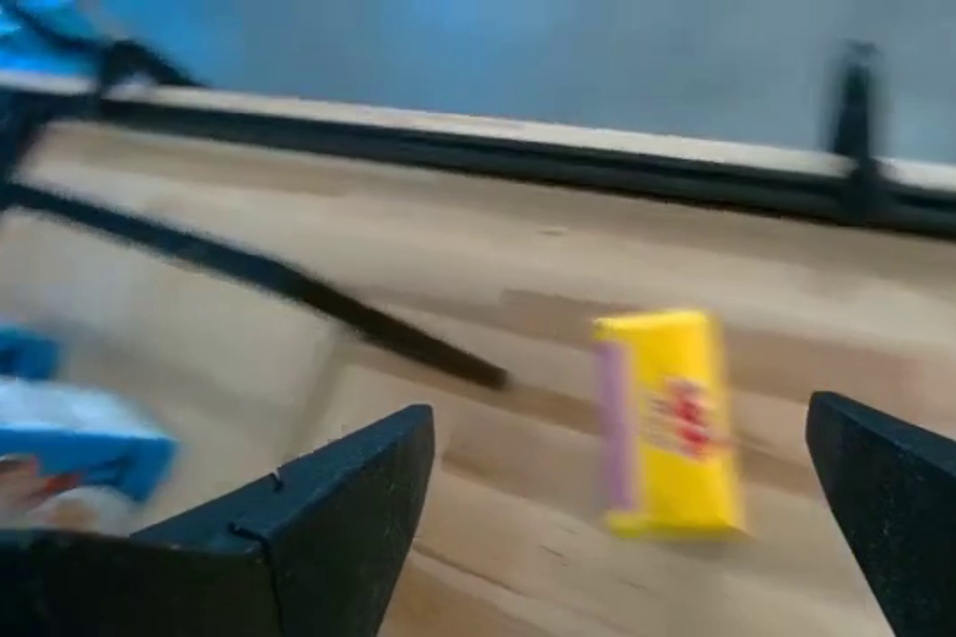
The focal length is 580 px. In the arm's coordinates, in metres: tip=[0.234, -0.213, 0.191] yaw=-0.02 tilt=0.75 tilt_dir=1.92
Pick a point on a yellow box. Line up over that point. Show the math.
Yellow box: pixel (670, 425)
Going straight down, the gripper lands at: (677, 456)
Offset right in the picture ≈ -0.001 m
Offset up in the picture ≈ 0.010 m
Picture right, in the arm's axes = (cos(yaw), sin(yaw)) = (cos(-0.02), sin(-0.02)) = (1.000, -0.020)
Picture up, in the arm's axes = (-sin(yaw), cos(yaw)) = (0.020, 1.000)
Move = offset right × picture right + offset up × picture up = -0.001 × (1.000, -0.020) + 0.010 × (0.020, 1.000) = (-0.001, 0.010) m
New position = tip + move = (0.234, -0.213) + (-0.001, 0.010) = (0.233, -0.203) m
Distance to move = √((-0.001)² + 0.010²) = 0.010 m
Lined up to begin with (within 0.02 m)? 0.010 < 0.02, so yes
